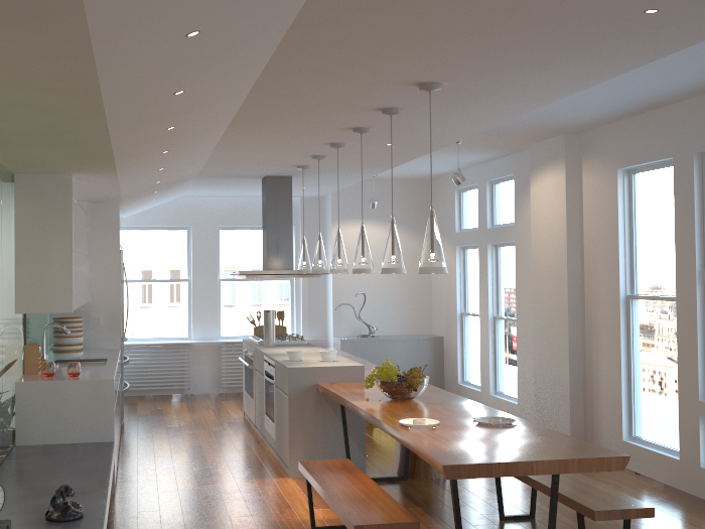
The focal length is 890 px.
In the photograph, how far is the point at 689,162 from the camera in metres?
6.29

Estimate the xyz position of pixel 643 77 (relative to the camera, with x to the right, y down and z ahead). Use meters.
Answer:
(1.75, -1.13, 5.52)

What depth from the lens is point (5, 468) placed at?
17.6ft

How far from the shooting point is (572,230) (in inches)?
306

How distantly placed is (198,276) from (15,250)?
535cm

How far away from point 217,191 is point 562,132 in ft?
14.8

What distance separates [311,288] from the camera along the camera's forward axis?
1167 cm

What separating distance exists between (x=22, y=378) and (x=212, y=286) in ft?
17.1

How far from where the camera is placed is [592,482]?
5014mm

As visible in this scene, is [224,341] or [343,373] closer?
[343,373]

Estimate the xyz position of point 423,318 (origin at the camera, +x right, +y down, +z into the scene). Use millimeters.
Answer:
(901, 695, 11546)

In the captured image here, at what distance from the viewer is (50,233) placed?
6.13 m

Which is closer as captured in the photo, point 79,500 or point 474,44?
point 474,44

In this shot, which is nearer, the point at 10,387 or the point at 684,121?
the point at 10,387

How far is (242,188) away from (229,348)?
2.24 metres

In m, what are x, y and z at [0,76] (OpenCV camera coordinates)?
(-1.26, -0.67, 3.10)

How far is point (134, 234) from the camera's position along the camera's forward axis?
11353mm

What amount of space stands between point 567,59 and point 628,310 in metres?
3.43

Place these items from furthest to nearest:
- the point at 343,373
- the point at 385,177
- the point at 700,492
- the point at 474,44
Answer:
the point at 385,177, the point at 343,373, the point at 700,492, the point at 474,44

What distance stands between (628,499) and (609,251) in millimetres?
3041

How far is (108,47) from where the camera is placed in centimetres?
281

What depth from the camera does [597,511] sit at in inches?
174

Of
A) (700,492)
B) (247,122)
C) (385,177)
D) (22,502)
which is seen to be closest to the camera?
(22,502)
